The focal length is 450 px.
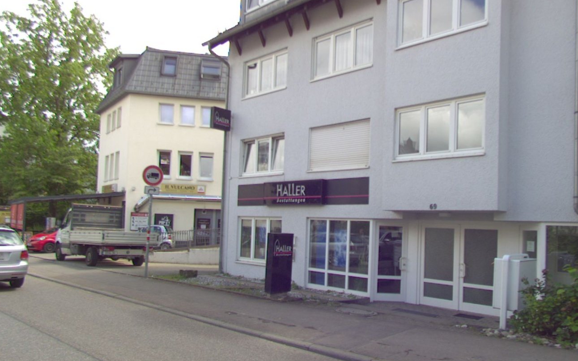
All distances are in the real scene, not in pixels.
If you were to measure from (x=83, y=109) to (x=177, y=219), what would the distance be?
20.1 meters

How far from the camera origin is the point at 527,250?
30.0ft

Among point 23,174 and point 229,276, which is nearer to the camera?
point 229,276

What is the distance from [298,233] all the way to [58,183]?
91.7ft

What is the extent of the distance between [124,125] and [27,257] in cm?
1906

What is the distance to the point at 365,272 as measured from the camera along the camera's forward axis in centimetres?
1154

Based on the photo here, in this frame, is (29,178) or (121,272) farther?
(29,178)

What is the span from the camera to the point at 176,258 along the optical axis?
20.0 metres

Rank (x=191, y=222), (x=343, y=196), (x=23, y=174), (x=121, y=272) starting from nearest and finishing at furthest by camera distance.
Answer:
(x=343, y=196), (x=121, y=272), (x=191, y=222), (x=23, y=174)

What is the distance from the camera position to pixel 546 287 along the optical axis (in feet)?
20.9

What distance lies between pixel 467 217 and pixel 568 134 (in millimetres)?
2857

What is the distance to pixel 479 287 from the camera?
32.2 ft

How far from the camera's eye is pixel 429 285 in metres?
11.2

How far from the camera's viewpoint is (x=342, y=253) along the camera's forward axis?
39.9 ft

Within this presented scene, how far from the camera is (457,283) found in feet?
39.0

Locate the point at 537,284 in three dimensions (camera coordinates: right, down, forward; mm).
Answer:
(4372, 1765, 7439)

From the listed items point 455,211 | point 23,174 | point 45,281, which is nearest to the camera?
point 455,211

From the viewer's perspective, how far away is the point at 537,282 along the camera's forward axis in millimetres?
7428

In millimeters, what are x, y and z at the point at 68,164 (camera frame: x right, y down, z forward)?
(-17139, -1188, 36450)

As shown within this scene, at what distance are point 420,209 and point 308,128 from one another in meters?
4.70

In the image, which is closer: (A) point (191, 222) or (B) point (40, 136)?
(A) point (191, 222)

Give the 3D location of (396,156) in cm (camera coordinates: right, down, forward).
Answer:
(253, -55, 1038)

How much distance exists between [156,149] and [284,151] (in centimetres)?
1611
